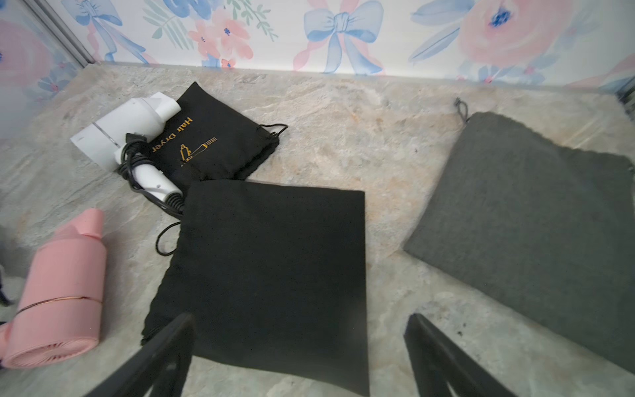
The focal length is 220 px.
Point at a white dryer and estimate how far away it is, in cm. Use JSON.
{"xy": [120, 131], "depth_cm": 37.5}
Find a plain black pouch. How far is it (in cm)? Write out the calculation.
Location: (271, 261)
Edge pixels: (175, 251), (365, 294)
Size in pixels = sqrt((365 - 175)^2 + (294 - 251)^2) = 195 px
Physical size: about 25.6 cm
Distance from the camera = focal length * physical size / size in pixels = 220 * 25.6 / 195 = 28.9 cm
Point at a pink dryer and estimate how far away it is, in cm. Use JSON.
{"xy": [65, 291], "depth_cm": 25.5}
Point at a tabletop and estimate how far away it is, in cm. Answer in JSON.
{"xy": [377, 144], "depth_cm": 39.4}
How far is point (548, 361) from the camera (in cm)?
23.4
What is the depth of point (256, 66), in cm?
51.5
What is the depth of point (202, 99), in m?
0.467
